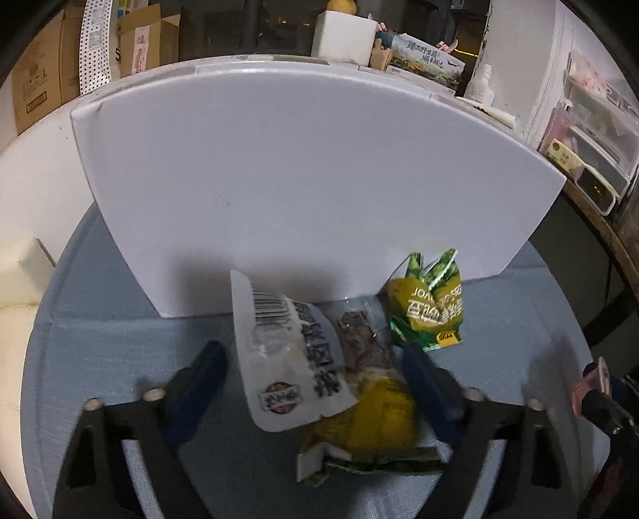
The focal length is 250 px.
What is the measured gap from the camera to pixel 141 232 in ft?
0.251

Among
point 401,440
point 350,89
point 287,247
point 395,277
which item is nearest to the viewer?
point 350,89

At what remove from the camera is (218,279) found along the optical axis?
0.110 m

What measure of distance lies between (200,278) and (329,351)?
6.6cm

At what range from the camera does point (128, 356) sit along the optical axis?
10.4 centimetres

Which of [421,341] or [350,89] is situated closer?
[350,89]

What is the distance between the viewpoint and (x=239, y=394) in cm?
10.6

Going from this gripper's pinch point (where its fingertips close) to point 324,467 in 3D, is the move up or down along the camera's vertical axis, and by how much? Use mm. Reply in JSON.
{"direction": "down", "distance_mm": 45}

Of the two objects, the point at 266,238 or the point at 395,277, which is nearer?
the point at 266,238

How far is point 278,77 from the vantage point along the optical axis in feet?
0.161

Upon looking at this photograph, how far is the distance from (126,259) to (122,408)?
63 millimetres

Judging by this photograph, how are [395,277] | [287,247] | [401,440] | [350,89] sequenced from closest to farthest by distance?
[350,89]
[401,440]
[287,247]
[395,277]

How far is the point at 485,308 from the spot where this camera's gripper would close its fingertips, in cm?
14.1

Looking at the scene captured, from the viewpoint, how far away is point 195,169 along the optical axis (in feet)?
0.213

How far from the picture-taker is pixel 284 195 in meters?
0.082

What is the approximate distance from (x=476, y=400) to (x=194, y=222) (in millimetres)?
121

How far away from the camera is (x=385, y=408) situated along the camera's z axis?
0.275 ft

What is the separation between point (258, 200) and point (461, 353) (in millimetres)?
149

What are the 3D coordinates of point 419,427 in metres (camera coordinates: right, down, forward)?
(0.043, 0.062, 0.081)

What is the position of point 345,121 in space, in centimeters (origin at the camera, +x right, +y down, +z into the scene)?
(0.9, -4.7, 6.4)

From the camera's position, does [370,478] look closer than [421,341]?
Yes

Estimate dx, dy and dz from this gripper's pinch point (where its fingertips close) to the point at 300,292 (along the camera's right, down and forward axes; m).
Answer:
(-0.008, -0.026, 0.003)

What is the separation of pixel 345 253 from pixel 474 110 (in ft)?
1.841

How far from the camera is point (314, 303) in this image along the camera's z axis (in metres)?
0.145

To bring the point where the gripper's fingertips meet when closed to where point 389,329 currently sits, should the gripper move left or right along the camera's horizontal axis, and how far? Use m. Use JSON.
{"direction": "right", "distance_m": 0.045}

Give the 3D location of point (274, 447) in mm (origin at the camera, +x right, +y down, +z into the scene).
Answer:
(-19, 79, 92)

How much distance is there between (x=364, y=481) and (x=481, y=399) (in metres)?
0.067
